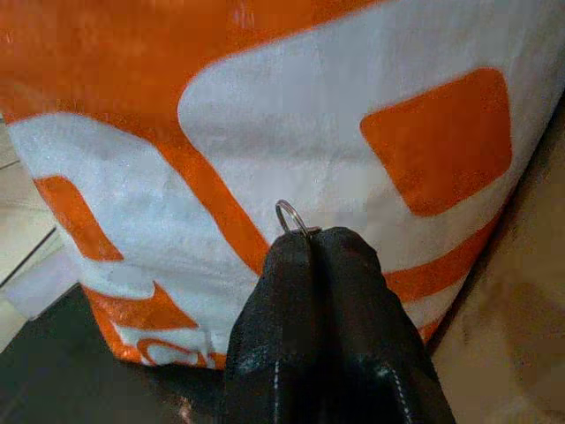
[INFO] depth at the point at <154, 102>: 14.2 centimetres.
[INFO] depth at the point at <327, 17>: 11.2 centimetres.
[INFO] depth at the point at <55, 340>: 33.0 centimetres.
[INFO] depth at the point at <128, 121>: 15.1 centimetres.
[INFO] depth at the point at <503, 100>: 14.1 centimetres.
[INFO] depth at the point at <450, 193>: 16.1 centimetres.
